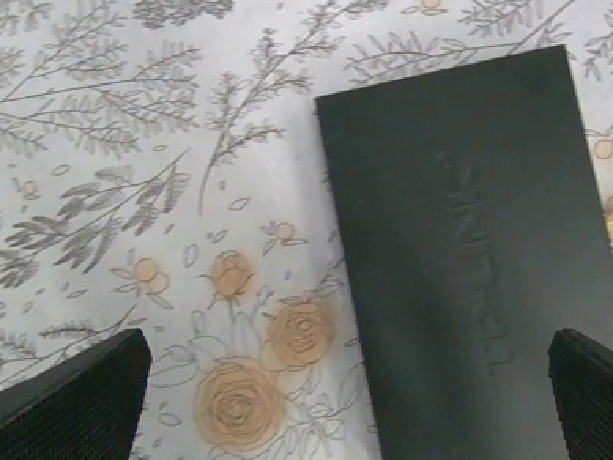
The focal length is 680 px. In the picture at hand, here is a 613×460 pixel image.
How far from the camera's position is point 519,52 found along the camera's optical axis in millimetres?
282

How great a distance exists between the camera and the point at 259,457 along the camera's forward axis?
0.933 ft

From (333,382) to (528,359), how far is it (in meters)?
0.082

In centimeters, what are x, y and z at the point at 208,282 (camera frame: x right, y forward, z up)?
(-4.2, 29.7, -2.3)

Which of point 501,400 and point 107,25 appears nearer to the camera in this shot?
point 501,400

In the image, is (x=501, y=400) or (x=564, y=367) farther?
(x=501, y=400)

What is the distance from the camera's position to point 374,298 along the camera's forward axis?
256 mm

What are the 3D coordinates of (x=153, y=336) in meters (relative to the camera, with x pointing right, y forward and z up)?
(-0.066, 0.299, -0.046)

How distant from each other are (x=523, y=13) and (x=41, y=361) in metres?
0.259

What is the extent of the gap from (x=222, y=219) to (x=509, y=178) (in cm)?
12.3

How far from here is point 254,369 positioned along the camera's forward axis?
0.289m

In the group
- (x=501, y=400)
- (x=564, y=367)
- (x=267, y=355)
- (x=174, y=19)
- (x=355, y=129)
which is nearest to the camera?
(x=564, y=367)

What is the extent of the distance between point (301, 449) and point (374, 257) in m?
0.089

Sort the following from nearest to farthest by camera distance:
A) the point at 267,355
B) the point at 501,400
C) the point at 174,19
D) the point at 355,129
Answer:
the point at 501,400 → the point at 355,129 → the point at 267,355 → the point at 174,19

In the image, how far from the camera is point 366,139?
0.866 ft

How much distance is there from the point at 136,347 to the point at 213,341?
0.151m

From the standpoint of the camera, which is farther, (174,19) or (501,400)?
(174,19)

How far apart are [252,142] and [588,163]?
0.458ft

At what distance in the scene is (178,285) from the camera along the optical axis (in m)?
0.299

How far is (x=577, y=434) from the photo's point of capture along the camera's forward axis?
125 millimetres

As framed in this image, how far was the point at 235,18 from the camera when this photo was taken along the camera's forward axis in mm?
308

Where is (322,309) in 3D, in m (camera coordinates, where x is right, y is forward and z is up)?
(0.007, 0.286, -0.034)

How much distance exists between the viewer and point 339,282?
286 mm
